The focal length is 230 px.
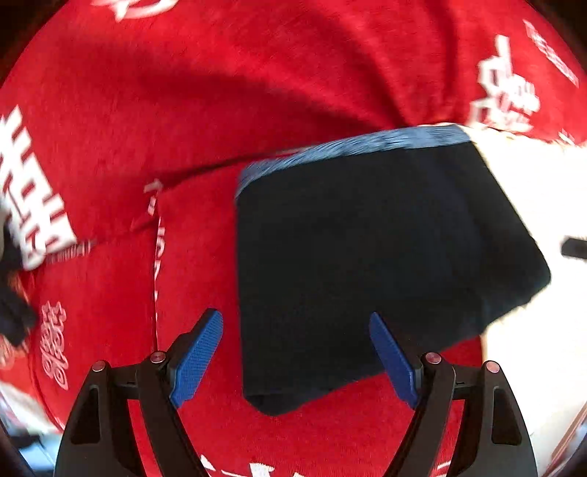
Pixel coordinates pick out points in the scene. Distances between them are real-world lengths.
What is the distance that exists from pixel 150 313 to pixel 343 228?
0.28 metres

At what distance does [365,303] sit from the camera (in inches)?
6.41

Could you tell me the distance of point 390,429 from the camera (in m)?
0.17

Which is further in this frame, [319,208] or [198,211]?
[198,211]

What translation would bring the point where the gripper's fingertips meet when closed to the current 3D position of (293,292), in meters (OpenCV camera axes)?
(0.000, 0.000, 0.049)

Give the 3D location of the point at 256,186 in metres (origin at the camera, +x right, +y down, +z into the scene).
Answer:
(-0.039, -0.065, 0.227)

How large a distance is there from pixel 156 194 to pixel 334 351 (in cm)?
32.2

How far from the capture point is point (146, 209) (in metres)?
0.31

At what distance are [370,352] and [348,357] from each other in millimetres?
17

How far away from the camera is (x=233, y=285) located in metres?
0.25

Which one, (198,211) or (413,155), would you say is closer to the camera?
(413,155)

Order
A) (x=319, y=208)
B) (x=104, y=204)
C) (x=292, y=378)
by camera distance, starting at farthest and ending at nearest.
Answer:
1. (x=104, y=204)
2. (x=319, y=208)
3. (x=292, y=378)

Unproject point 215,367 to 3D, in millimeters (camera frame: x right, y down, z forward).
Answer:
(-91, 135, 224)

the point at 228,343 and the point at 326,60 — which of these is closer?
the point at 326,60

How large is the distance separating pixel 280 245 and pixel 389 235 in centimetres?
9.4

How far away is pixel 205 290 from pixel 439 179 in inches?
11.38

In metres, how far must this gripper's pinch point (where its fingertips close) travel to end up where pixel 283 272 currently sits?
0.06

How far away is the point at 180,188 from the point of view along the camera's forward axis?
0.30m

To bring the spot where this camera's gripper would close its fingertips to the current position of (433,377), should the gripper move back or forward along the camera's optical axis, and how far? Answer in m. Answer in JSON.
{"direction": "back", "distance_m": 0.069}

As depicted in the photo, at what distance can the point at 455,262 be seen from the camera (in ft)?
0.52

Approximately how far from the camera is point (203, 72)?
15.3 cm

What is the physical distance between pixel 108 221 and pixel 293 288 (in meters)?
0.34

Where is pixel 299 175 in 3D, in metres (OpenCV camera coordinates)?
(0.006, -0.073, 0.217)

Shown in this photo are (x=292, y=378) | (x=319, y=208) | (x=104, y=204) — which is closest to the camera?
(x=292, y=378)

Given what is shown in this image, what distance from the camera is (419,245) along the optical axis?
0.17 metres

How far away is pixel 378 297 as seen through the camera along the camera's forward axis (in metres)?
0.16

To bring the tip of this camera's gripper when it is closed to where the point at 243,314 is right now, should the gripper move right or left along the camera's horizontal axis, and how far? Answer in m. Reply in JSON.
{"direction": "left", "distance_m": 0.044}
